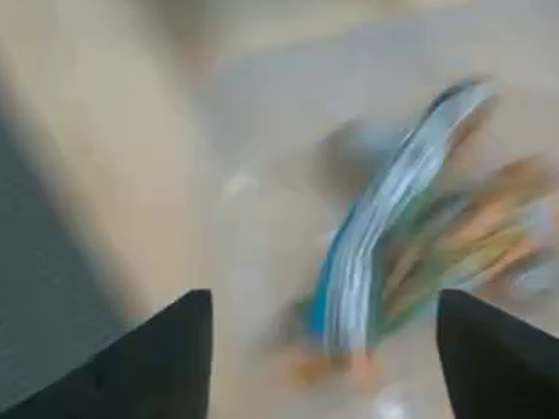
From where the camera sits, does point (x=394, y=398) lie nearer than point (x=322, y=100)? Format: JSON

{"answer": true}

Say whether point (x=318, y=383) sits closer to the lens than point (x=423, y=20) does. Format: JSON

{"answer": true}

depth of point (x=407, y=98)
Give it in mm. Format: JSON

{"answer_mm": 294}

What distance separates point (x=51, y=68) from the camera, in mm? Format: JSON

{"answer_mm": 296}

